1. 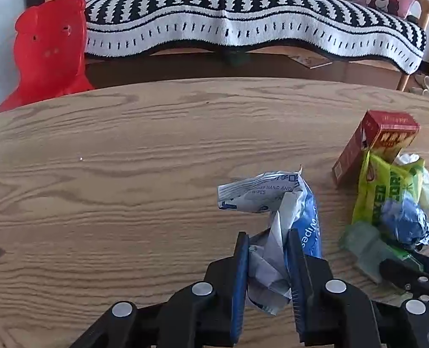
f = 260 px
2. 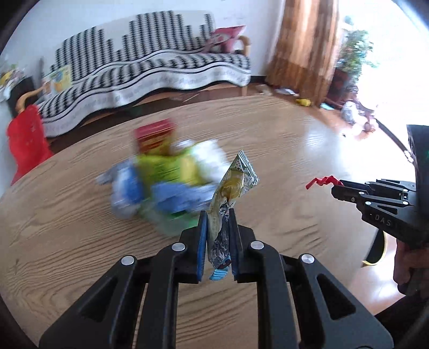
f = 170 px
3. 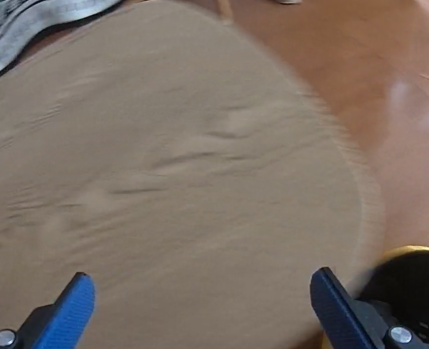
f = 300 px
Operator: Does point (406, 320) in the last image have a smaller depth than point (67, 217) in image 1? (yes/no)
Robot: no
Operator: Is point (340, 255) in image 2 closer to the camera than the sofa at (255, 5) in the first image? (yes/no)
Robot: yes
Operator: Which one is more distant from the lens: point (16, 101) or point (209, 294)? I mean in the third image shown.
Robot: point (16, 101)
